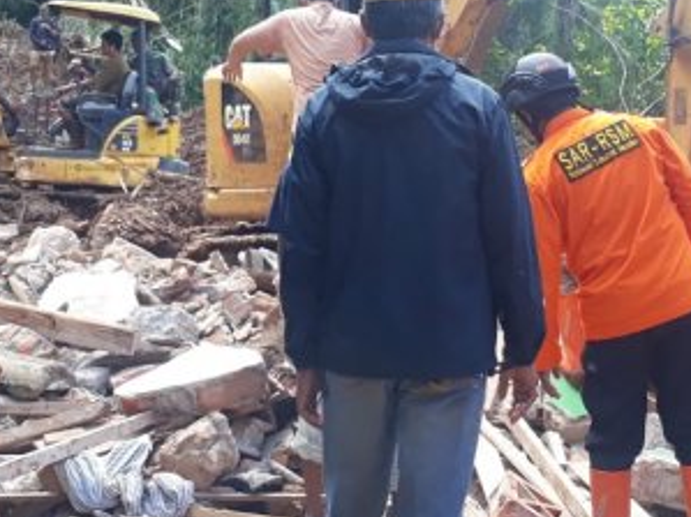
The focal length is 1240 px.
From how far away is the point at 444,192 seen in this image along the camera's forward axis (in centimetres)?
309

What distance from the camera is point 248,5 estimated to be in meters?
20.5

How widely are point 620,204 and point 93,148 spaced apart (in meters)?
9.39

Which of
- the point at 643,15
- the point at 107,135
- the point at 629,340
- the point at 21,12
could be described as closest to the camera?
the point at 629,340

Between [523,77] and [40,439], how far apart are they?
8.37 ft

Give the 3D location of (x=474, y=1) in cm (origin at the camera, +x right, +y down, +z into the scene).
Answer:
(74, -147, 698)

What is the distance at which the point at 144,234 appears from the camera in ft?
31.4

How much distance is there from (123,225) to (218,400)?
457cm

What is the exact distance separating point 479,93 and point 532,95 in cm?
109

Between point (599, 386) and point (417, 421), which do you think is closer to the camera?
point (417, 421)

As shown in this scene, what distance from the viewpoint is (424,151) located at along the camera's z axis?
3.08m

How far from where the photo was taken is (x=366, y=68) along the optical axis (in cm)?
317

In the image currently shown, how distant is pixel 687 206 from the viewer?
4.24 metres

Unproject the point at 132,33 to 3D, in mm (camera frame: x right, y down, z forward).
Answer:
(-2113, -2256, 12545)

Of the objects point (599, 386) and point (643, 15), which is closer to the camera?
point (599, 386)

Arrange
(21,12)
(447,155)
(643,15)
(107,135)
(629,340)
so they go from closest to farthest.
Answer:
(447,155)
(629,340)
(107,135)
(643,15)
(21,12)

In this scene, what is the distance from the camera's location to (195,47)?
803 inches

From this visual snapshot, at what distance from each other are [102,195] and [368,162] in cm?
975

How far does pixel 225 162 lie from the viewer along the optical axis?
30.5ft

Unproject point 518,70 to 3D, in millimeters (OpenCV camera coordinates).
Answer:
(602, -655, 4248)

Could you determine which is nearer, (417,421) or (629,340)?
(417,421)

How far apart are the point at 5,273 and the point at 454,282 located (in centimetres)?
518

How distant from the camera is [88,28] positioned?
828 inches
